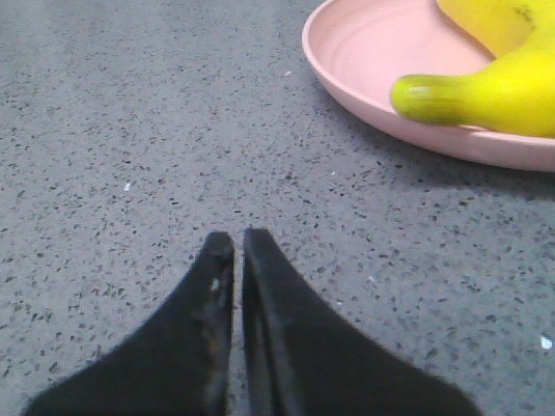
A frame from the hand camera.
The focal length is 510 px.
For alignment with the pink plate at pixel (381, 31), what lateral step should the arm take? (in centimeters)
9.1 centimetres to the right
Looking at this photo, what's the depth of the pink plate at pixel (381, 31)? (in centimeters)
30.8 centimetres
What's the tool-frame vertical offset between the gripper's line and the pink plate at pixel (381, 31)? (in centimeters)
2.8 centimetres up
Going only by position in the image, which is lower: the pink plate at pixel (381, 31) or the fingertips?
the fingertips
